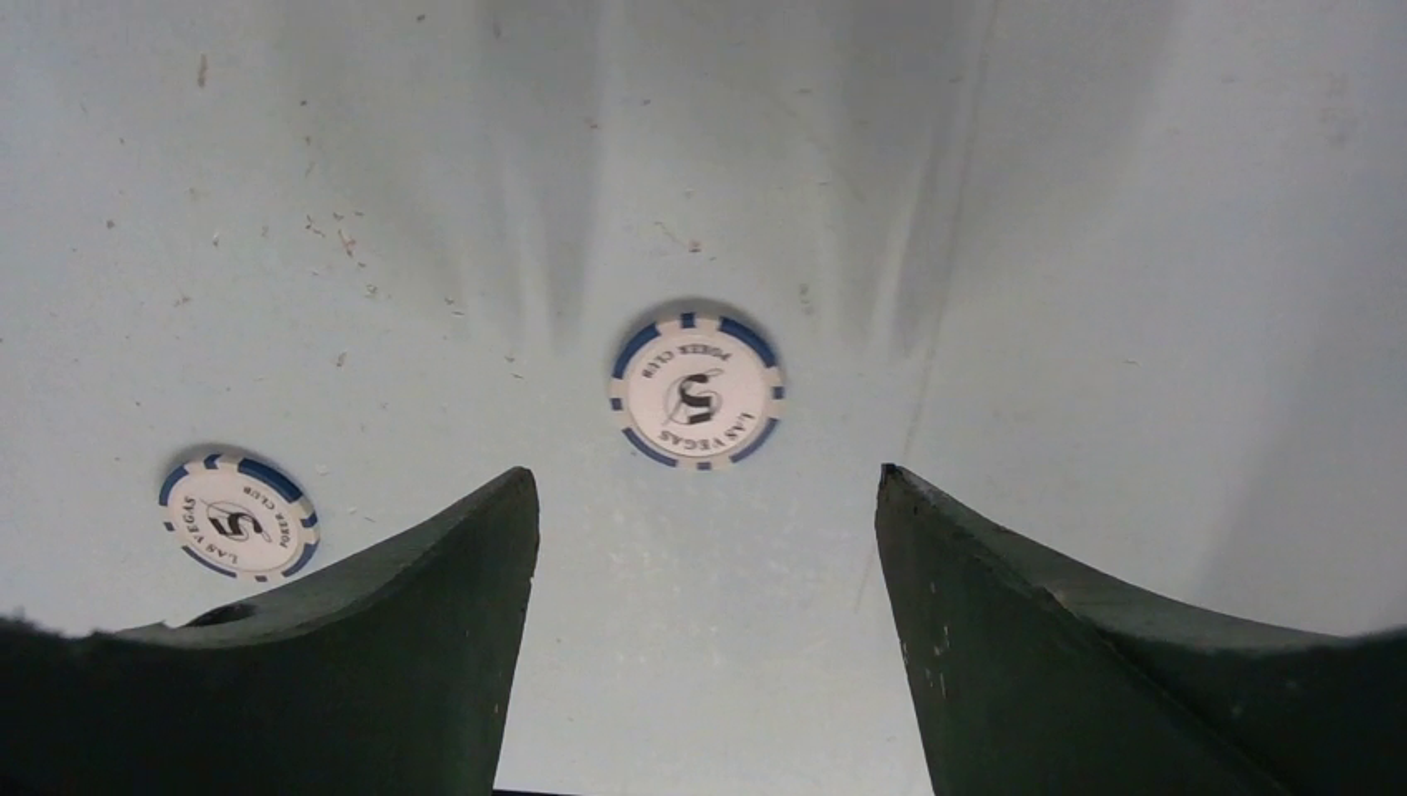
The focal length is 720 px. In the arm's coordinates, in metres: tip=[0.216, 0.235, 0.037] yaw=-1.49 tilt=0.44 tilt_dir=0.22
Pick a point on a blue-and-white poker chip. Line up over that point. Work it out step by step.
Blue-and-white poker chip: pixel (696, 377)
Spot straight below the gripper: (714, 426)
Offset right in the picture: about -0.004 m
Offset up in the picture: about 0.013 m
Picture right, in the arm's axes = (cos(yaw), sin(yaw)) = (cos(-1.49), sin(-1.49)) = (0.081, -0.997)
Picture up, in the arm's axes = (-sin(yaw), cos(yaw)) = (0.997, 0.081)
Move = offset right * picture right + offset up * picture up = -0.004 * (0.081, -0.997) + 0.013 * (0.997, 0.081) = (0.013, 0.005) m
Goal = tip + move = (0.216, 0.235) + (0.013, 0.005) = (0.229, 0.240) m
Distance to move = sqrt(0.013^2 + 0.005^2) = 0.014 m
Already lined up (within 0.02 m)? 0.014 < 0.02, so yes
